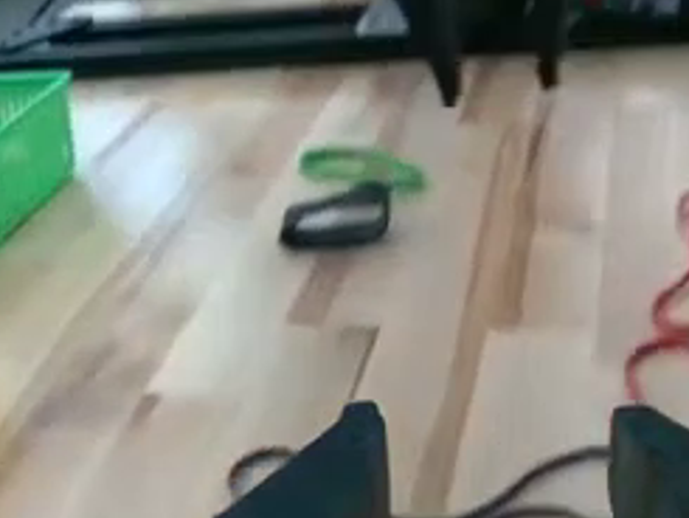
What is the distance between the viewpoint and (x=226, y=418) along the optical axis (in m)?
0.346

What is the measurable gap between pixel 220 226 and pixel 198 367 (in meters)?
0.111

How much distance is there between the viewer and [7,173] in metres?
0.488

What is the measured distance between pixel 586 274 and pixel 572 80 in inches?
7.86

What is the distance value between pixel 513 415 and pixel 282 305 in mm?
124

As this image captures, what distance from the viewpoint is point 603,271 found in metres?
0.375

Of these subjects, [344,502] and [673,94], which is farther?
[673,94]

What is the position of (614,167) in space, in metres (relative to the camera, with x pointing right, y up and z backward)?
(0.134, 0.045, -0.444)

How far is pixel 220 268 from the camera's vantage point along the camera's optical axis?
43.4 cm

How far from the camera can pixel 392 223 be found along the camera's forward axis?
1.441ft

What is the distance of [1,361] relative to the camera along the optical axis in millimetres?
405

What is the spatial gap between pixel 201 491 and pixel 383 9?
15.88 inches

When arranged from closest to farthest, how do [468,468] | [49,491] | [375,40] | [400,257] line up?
[468,468] < [49,491] < [400,257] < [375,40]

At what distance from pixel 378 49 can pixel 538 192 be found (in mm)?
214

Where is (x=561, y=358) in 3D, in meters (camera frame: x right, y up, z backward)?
(0.082, -0.038, -0.337)

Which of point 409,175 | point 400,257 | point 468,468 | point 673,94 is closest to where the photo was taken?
point 468,468

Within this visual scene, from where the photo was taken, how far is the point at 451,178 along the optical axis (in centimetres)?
46.6

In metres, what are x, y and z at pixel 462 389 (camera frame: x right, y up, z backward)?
(0.044, -0.048, -0.332)

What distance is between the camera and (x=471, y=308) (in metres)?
0.372

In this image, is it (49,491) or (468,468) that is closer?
(468,468)

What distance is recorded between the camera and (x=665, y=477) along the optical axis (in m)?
0.084

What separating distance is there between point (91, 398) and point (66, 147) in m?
0.208
